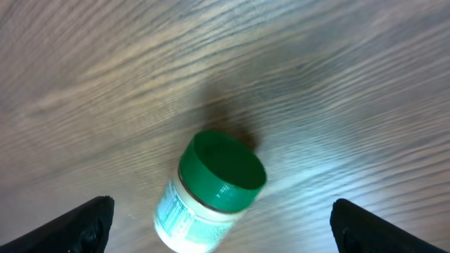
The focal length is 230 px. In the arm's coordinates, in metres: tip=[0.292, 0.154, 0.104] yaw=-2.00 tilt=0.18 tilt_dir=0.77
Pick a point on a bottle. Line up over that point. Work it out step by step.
Bottle: at (216, 183)
Going straight down, the gripper lands at: (245, 120)
Error right in the picture ≈ -0.011 m
Error up in the picture ≈ -0.018 m
Picture right, in the arm's axes = (cos(yaw), sin(yaw)) = (cos(-2.00), sin(-2.00)) = (-0.416, -0.909)
Picture up, in the arm's axes = (-sin(yaw), cos(yaw)) = (0.909, -0.416)
Move = error right × picture right + error up × picture up = -0.011 × (-0.416, -0.909) + (-0.018) × (0.909, -0.416) = (-0.012, 0.017) m
New position = tip + move = (0.292, 0.154) + (-0.012, 0.017) = (0.280, 0.171) m
Distance to move = √((-0.012)² + 0.017²) = 0.021 m
Lined up to begin with (within 0.02 m)? 0.021 ≥ 0.02, so no
